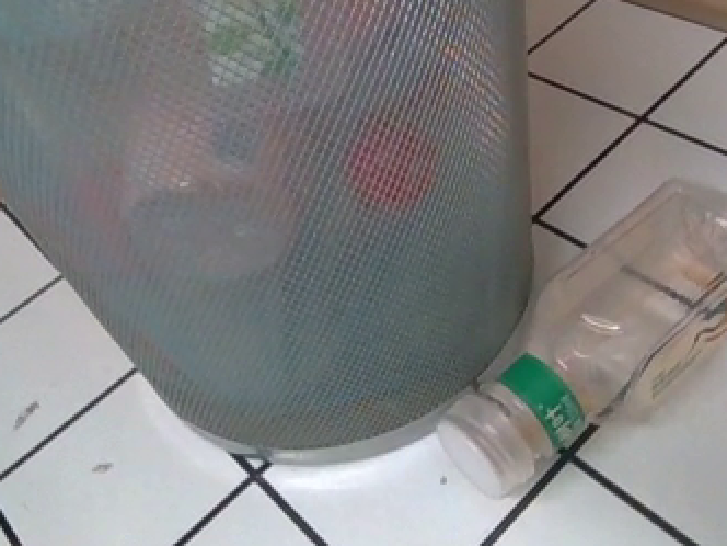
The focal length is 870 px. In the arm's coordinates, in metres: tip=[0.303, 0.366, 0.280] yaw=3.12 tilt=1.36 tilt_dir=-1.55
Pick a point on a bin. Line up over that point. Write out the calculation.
Bin: pixel (73, 189)
Going straight down, the gripper lands: below the image
Offset right in the image ≈ -0.099 m
Offset up in the image ≈ 0.156 m
Image right, in the arm's axes = (cos(yaw), sin(yaw)) = (cos(3.12), sin(3.12)) = (-1.000, 0.022)
Image up, in the arm's axes = (-sin(yaw), cos(yaw)) = (-0.022, -1.000)
Move = offset right * image right + offset up * image up = -0.099 * (-1.000, 0.022) + 0.156 * (-0.022, -1.000) = (0.096, -0.158) m
New position = tip + move = (0.303, 0.366) + (0.096, -0.158) = (0.399, 0.208) m
Length of the move = sqrt(0.096^2 + (-0.158)^2) = 0.185 m
Lined up to begin with (within 0.02 m)? 0.185 >= 0.02, so no
